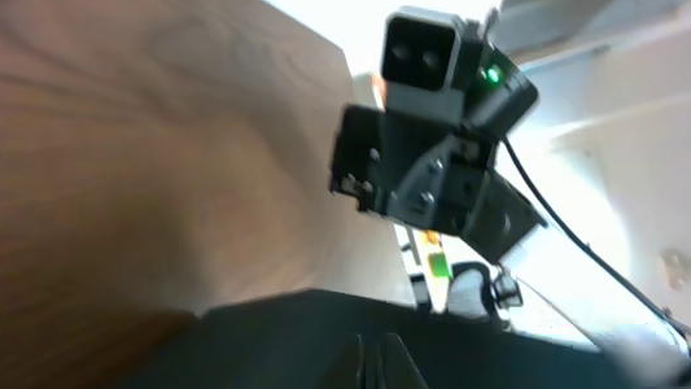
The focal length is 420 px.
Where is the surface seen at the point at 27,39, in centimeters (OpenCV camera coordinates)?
(-16.3, -8.0, 22.7)

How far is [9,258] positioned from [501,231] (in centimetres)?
30.1

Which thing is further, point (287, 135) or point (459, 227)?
point (287, 135)

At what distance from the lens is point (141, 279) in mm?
255

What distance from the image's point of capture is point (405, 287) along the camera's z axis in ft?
3.178

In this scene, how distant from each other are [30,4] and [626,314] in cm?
45.5

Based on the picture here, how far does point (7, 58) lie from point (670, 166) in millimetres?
3935

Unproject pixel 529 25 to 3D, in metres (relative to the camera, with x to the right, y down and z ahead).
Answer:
(0.790, -0.725, 1.769)

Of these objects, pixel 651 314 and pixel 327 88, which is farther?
pixel 327 88

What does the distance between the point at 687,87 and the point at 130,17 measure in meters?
3.756

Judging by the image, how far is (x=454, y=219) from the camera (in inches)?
10.45

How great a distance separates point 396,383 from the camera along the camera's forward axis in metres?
0.068

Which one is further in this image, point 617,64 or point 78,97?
point 617,64

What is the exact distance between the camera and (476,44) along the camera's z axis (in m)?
0.243

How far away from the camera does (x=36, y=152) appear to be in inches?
8.44

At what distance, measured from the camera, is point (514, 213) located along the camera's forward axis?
12.83 inches

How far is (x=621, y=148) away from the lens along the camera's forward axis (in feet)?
10.540
